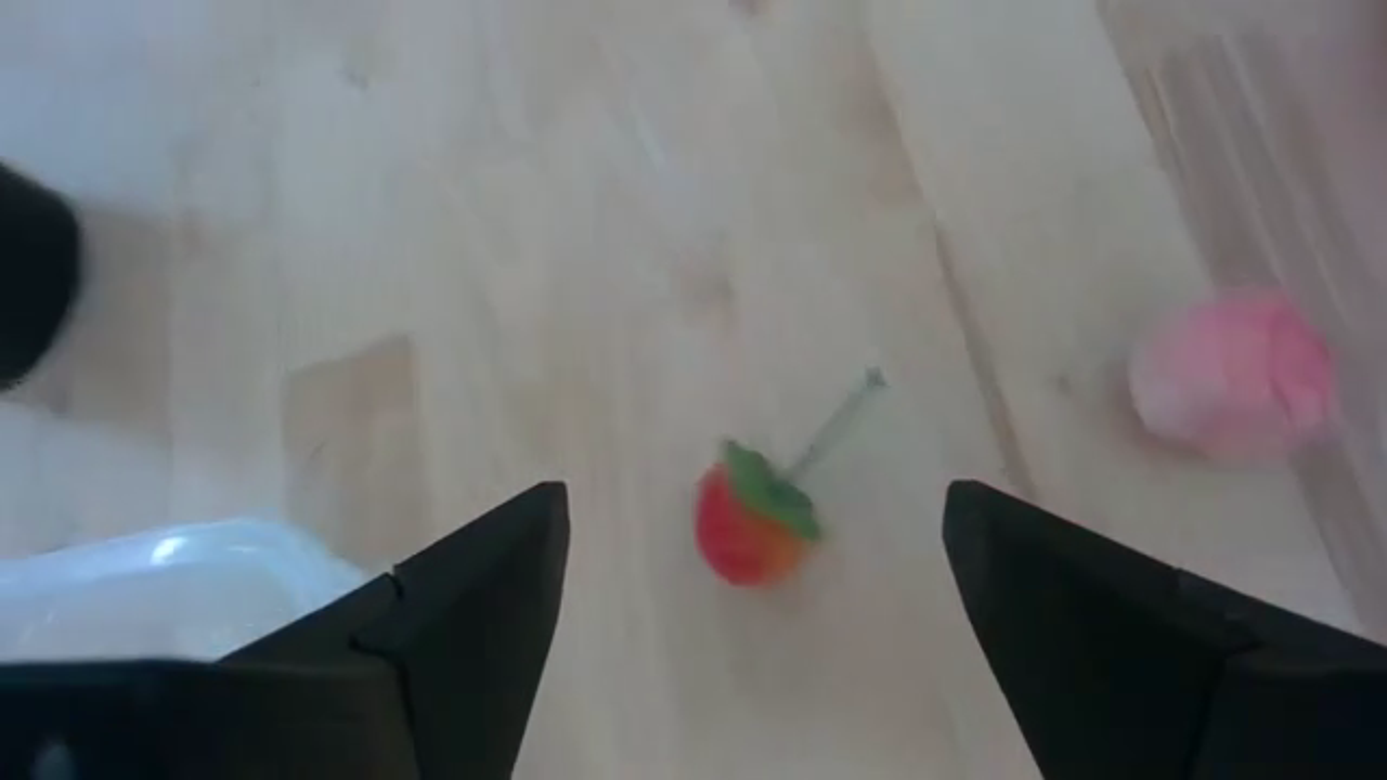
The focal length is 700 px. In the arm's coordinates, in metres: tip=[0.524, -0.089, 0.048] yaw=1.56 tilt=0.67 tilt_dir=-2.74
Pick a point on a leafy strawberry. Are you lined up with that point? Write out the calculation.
Leafy strawberry: at (757, 521)
Spot straight below the gripper: (803, 533)
Offset right in the image ≈ -0.008 m
Offset up in the image ≈ 0.003 m
Image right, in the arm's axes = (cos(yaw), sin(yaw)) = (cos(1.56), sin(1.56)) = (0.011, 1.000)
Image up, in the arm's axes = (-sin(yaw), cos(yaw)) = (-1.000, 0.011)
Move = offset right · image right + offset up · image up = -0.008 · (0.011, 1.000) + 0.003 · (-1.000, 0.011) = (-0.003, -0.008) m
Goal = tip + move = (0.524, -0.089) + (-0.003, -0.008) = (0.521, -0.097) m
Distance to move = √((-0.003)² + (-0.008)²) = 0.009 m
Lined up (within 0.02 m)? 0.009 < 0.02, so yes
